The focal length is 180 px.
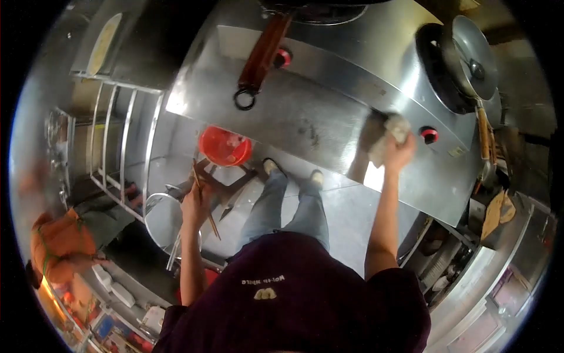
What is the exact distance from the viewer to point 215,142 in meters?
1.021

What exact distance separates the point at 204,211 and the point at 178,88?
1.302 feet

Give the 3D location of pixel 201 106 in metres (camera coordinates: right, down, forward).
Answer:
(-0.261, -0.208, 0.480)

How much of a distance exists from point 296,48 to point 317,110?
7.71 inches

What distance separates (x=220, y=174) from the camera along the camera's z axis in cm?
129.4

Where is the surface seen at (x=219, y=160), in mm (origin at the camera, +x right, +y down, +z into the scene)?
(-391, -85, 1010)

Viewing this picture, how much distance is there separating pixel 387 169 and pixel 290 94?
0.326 meters

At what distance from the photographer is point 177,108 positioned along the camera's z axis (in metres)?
0.474

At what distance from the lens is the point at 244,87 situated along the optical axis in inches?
7.50

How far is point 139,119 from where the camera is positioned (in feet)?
4.318

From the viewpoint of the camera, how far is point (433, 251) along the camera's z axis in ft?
3.961

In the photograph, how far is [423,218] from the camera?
141.9cm

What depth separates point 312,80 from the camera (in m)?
0.448

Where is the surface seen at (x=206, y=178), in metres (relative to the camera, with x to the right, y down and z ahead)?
(-0.415, 0.018, 0.873)

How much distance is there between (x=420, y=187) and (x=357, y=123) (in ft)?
1.105

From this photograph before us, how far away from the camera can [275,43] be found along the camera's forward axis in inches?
7.64

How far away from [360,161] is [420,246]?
4.688 ft
